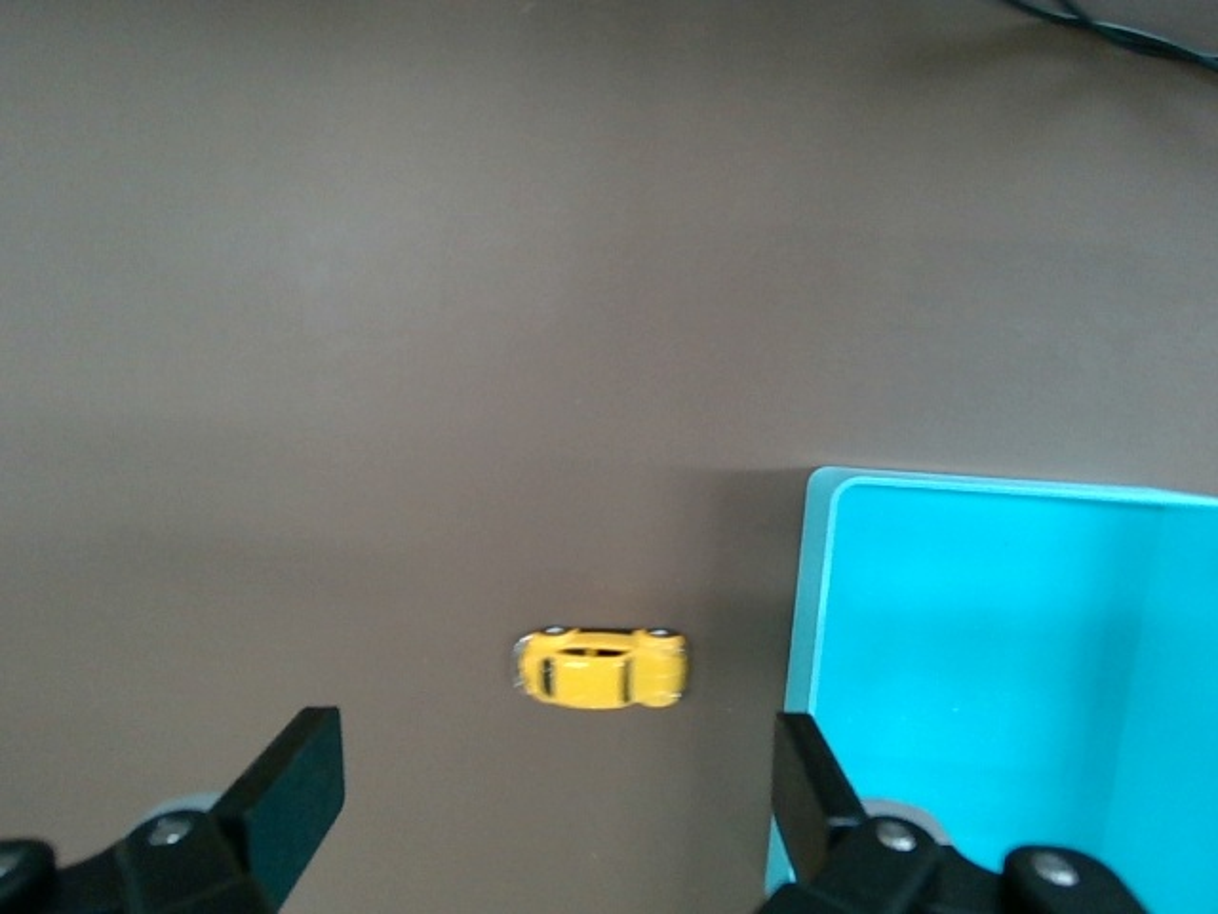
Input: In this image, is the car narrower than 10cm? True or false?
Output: true
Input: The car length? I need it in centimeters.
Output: around 11.1cm
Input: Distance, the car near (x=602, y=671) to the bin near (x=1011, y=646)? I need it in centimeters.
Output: around 26.7cm
